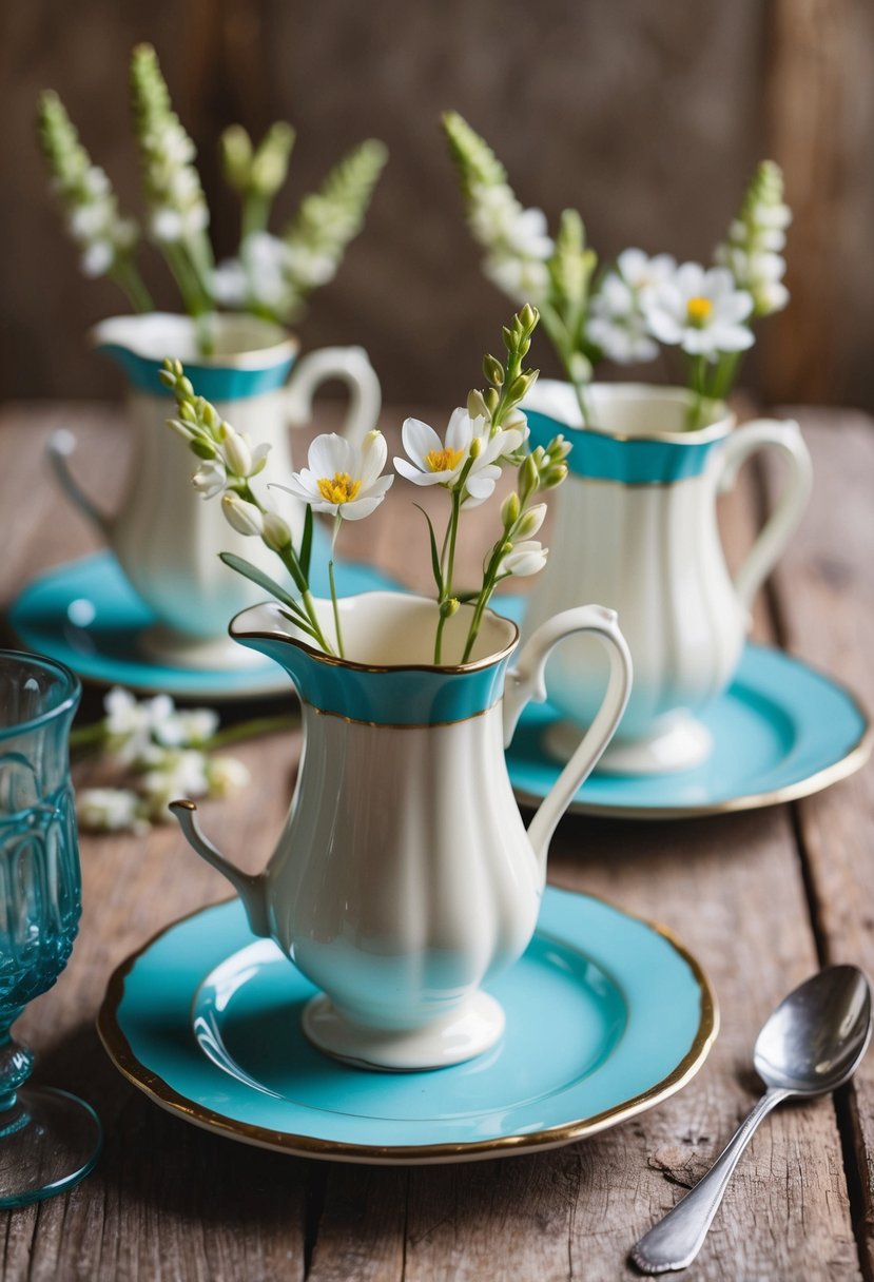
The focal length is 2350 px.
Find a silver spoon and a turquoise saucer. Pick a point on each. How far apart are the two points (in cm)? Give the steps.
Silver spoon: at (787, 1070), depth ≈ 61.8 cm
Turquoise saucer: at (492, 1103), depth ≈ 58.4 cm
Offset in the image plane ≈ 7.8 cm
Depth offset = 61.8 - 58.4 = 3.4 cm
Distance = sqrt(offset in the image plane^2 + depth offset^2) = sqrt(7.8^2 + 3.4^2) = 8.5 cm
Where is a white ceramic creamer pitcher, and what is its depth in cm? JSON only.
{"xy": [411, 823], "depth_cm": 58.2}
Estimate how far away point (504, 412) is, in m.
0.56
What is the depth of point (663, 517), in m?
0.76
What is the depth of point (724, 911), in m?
0.71
